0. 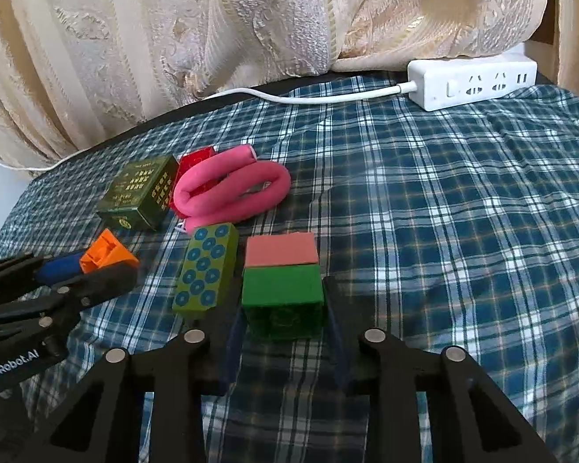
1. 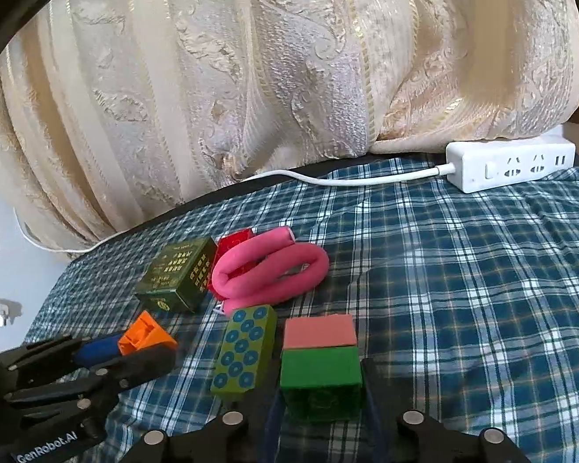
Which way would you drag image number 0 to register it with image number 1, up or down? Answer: down
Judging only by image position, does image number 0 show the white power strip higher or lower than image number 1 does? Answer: higher
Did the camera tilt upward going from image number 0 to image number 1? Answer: yes
